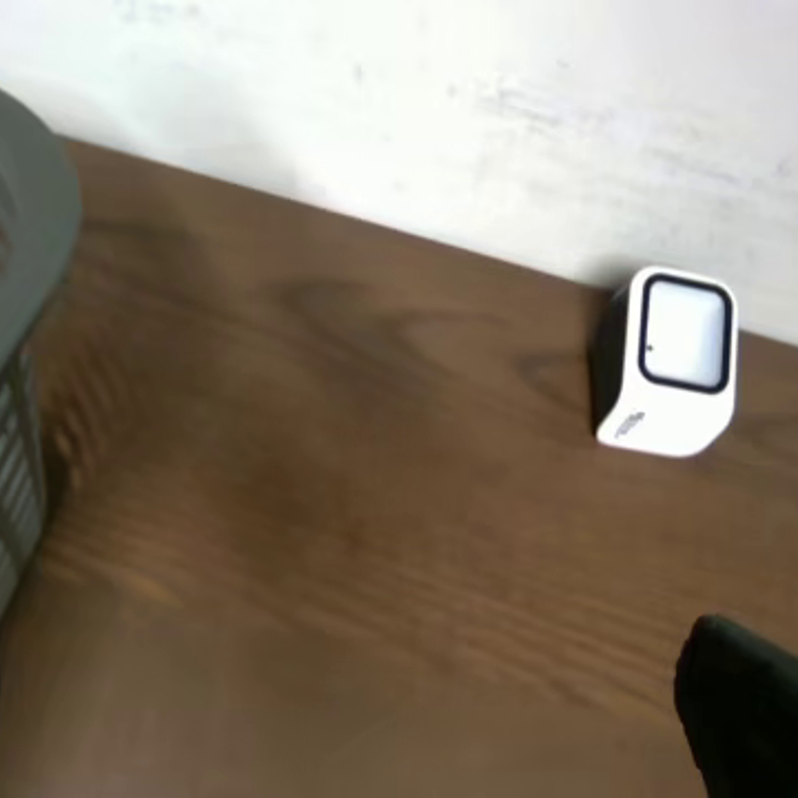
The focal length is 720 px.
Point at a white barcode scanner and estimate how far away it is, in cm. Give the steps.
Position in the image: (663, 357)
Endpoints: (663, 267), (663, 455)
Apparent size = 455 - 267 = 188 px
True size ≈ 14.3 cm
Depth = focal length × true size / apparent size = 720 × 14.3 / 188 = 54.8 cm
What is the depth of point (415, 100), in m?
0.523
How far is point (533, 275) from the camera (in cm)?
63.1
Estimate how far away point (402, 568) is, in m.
0.486
